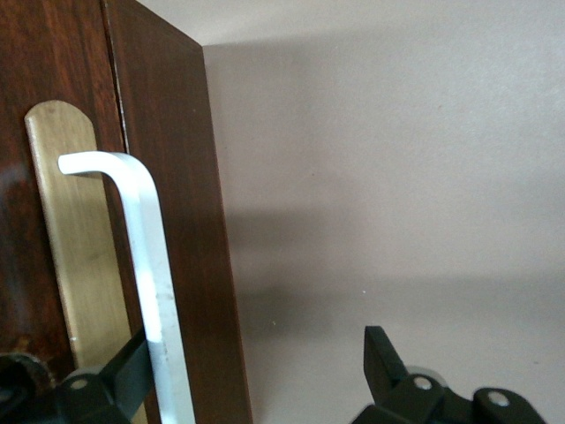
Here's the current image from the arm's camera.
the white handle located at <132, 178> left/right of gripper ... left
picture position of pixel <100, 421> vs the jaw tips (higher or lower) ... lower
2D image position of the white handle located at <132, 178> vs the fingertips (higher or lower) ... higher
